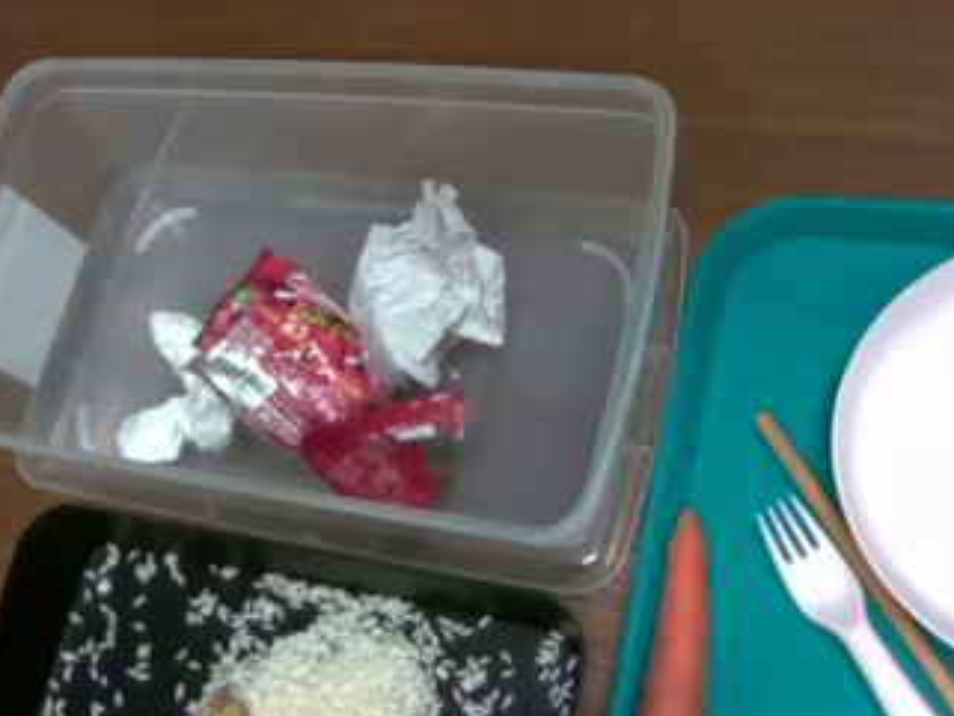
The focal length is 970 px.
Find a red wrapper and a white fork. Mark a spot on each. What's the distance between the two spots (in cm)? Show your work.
Red wrapper: pixel (280, 349), depth ≈ 42.3 cm
White fork: pixel (815, 574), depth ≈ 38.4 cm
Offset across the image ≈ 24.0 cm
Depth offset = 42.3 - 38.4 = 3.9 cm
Distance = √(offset across the image² + depth offset²) = √(24.0² + 3.9²) = 24.3 cm
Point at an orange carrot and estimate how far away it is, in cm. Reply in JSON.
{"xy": [673, 711], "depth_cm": 36.8}
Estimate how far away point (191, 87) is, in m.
0.43
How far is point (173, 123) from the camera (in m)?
0.46
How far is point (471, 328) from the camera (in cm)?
43.1
